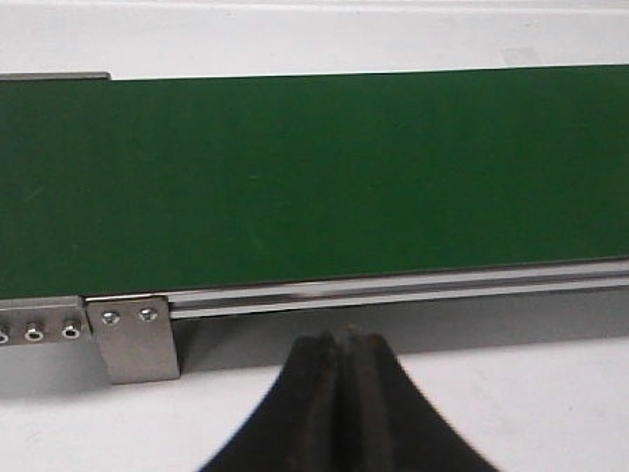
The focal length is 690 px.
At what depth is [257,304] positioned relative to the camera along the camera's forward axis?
31.6 cm

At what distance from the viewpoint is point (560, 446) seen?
34.0cm

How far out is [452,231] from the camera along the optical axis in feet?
1.096

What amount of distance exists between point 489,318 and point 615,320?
7.3 centimetres

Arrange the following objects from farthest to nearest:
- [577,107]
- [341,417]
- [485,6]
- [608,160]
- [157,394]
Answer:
[485,6]
[577,107]
[608,160]
[157,394]
[341,417]

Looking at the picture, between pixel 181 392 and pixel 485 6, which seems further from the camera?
pixel 485 6

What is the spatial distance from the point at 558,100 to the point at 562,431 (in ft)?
0.621

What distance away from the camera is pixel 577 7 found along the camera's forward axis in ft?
1.993

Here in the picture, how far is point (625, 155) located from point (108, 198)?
275 mm

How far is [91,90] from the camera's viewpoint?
15.28 inches

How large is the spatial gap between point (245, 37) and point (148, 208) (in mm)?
261

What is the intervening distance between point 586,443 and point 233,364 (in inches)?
7.13

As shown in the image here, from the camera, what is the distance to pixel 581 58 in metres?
0.557

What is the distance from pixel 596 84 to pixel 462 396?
209mm

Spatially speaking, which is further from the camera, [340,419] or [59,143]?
[59,143]

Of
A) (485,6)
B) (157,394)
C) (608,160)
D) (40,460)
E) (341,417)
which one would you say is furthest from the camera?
(485,6)

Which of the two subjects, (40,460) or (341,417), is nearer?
(341,417)

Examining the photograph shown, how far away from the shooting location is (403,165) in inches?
14.26

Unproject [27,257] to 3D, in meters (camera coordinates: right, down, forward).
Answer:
(-0.127, 0.010, 0.312)

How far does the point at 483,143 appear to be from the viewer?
376 mm

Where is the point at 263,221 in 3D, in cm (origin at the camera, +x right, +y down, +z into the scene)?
(-2.5, -0.7, 33.3)

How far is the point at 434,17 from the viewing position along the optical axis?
0.584m

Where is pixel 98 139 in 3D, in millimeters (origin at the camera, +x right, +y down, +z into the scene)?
(-112, -50, 364)
